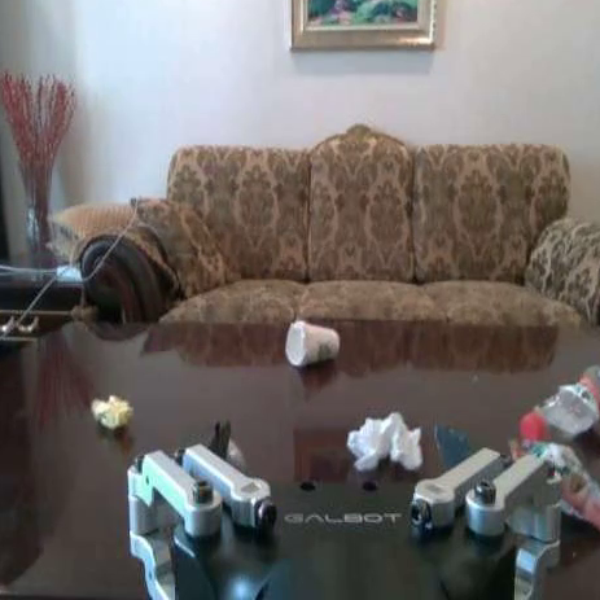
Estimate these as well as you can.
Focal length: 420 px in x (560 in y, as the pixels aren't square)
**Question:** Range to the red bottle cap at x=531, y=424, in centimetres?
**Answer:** approx. 57.8 centimetres

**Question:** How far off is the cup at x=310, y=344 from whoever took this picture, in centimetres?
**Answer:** approx. 84.9 centimetres

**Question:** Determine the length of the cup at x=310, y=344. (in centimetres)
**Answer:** approx. 10.8 centimetres

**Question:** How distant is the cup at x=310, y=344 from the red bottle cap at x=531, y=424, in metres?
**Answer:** approx. 0.413 metres

